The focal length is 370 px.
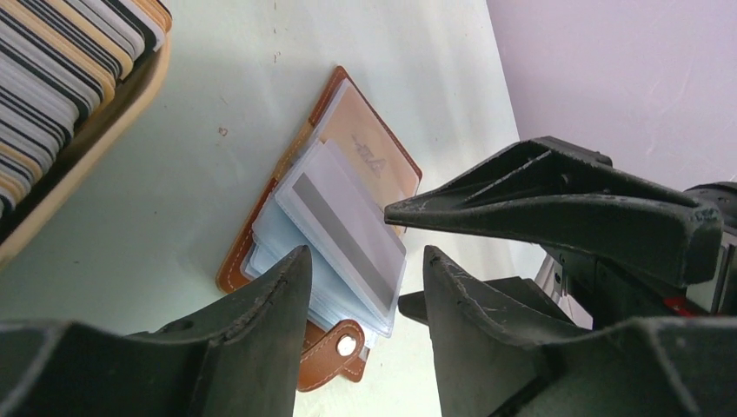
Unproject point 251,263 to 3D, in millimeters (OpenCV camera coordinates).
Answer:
(-51, 23, 161)

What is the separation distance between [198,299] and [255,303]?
67 mm

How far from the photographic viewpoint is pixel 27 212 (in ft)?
0.245

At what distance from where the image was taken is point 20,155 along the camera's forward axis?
0.233ft

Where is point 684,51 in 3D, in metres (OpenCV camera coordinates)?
(0.428, -0.216, 0.505)

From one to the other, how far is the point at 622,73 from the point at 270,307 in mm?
646

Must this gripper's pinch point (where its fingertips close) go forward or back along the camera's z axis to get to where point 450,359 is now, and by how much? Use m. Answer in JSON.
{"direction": "back", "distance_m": 0.052}

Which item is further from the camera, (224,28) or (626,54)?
(626,54)

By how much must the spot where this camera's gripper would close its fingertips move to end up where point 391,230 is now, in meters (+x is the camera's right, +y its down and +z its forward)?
(0.015, -0.005, 0.081)

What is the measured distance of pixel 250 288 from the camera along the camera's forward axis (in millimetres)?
99

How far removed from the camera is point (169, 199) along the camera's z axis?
0.139 m

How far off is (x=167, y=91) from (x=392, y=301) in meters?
0.149

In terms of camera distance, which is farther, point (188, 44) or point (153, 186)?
point (188, 44)

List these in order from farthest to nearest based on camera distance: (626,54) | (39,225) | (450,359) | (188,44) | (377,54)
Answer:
(626,54)
(377,54)
(188,44)
(450,359)
(39,225)

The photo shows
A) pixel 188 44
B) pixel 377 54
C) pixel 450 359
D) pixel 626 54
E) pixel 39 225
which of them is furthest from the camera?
pixel 626 54

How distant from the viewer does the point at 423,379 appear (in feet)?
0.846

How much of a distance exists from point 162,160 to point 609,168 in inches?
6.42

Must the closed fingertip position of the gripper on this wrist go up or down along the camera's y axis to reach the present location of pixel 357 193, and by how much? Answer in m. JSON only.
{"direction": "up", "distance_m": 0.027}

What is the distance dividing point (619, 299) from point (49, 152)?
0.183 meters

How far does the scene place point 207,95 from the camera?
0.520 feet

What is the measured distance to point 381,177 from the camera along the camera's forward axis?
0.777 feet

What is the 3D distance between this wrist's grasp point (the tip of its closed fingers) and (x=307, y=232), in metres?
0.038

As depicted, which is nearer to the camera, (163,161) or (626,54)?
(163,161)

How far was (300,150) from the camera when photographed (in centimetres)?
19.5

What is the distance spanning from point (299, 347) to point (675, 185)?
2.117 ft

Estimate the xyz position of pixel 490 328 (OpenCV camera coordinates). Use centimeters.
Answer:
(2.2, 2.2, 6.9)

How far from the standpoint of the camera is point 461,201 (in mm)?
167
